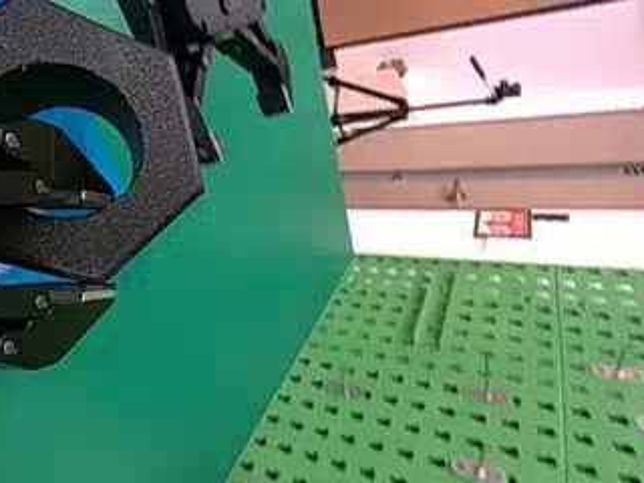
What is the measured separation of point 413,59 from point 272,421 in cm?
233.6

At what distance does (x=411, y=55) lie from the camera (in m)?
2.573

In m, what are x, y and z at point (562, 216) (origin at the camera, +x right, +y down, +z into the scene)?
(0.760, -0.080, 1.433)

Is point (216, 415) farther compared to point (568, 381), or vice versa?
point (568, 381)

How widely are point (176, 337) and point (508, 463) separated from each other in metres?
0.532

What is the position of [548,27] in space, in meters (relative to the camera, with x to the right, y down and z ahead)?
(1.100, -1.049, 2.201)

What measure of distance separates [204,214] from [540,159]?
1560mm

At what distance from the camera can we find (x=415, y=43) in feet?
8.315

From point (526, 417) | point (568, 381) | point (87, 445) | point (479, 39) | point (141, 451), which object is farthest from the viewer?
point (479, 39)

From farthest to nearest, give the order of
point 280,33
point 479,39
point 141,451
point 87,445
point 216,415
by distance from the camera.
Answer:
point 479,39 → point 280,33 → point 216,415 → point 141,451 → point 87,445

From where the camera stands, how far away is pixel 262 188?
0.801 metres

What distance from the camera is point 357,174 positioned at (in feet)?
6.738

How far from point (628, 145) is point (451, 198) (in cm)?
72.5

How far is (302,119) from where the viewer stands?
0.946m

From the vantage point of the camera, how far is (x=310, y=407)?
0.829 metres

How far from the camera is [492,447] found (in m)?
0.696

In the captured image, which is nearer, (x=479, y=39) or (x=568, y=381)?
(x=568, y=381)

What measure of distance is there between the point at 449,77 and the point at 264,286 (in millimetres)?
2154

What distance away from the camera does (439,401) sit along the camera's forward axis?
784mm

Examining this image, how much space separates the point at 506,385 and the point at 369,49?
236.4 cm

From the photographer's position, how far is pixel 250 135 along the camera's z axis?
0.762 meters

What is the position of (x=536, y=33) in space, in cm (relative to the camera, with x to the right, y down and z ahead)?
(105.8, -103.6, 223.2)

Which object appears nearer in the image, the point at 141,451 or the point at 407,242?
the point at 141,451
